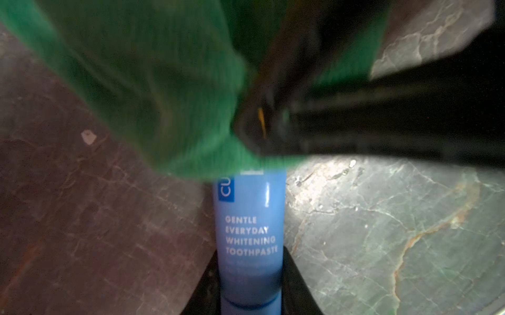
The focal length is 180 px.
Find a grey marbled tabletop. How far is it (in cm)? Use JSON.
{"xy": [382, 232], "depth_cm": 9.9}
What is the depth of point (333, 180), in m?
0.095
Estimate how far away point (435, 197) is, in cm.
9.8
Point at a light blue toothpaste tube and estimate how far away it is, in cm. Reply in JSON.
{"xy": [250, 237], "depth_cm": 6.9}
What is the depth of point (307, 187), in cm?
9.5
